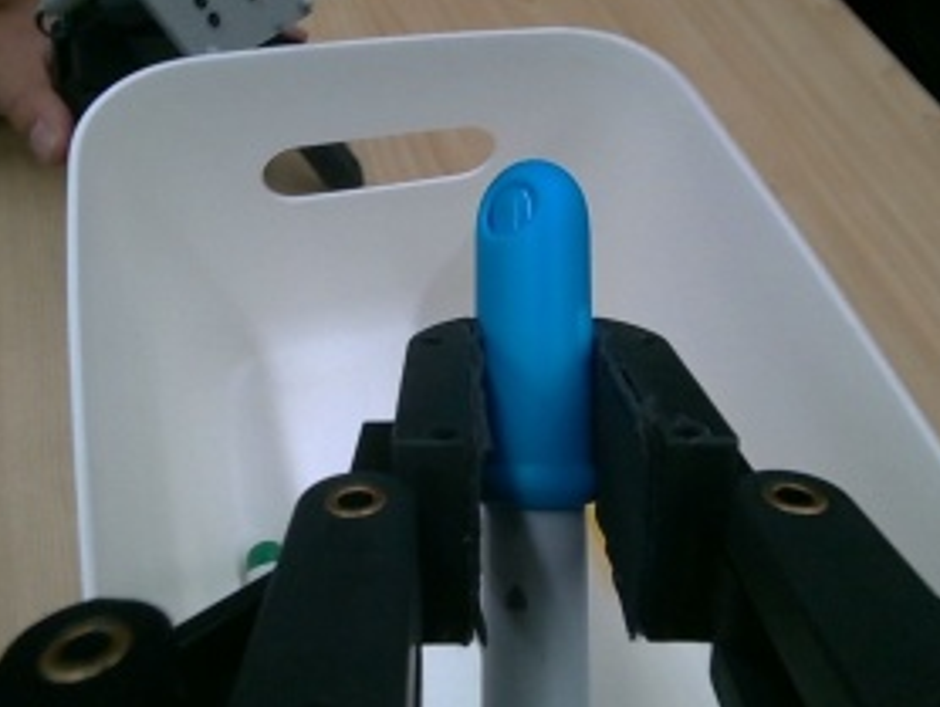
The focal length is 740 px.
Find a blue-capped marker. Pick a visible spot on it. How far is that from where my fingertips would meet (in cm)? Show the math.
Where the fingertips would meet: pixel (530, 371), depth ≈ 11.2 cm
Blue-capped marker: pixel (535, 279), depth ≈ 9.6 cm
Forward = object depth - fingertip depth = 9.6 - 11.2 = -1.6 cm
Right of the fingertips ≈ -0.1 cm
Down from the fingertips ≈ -1.3 cm
Straight-line distance = sqrt(forward^2 + right^2 + down^2) = sqrt((-1.6)^2 + (-0.1)^2 + (-1.3)^2) = 2.1 cm
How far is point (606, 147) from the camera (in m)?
0.261
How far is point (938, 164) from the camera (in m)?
0.461
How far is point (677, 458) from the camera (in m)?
0.071
